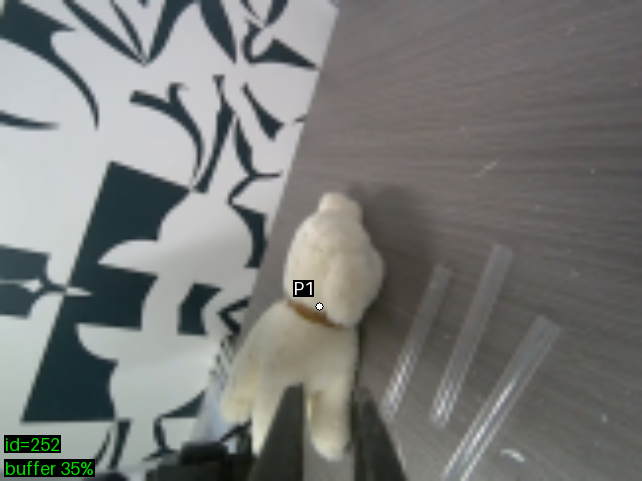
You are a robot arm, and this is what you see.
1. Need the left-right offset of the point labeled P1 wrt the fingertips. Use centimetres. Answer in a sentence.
Lining my fingers up with the point labeled P1 takes a sideways move of 2.3 centimeters to the left.
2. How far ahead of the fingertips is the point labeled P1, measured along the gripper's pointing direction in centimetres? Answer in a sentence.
The gripper's remaining advance to be level with the point labeled P1 is 18.7 centimeters.
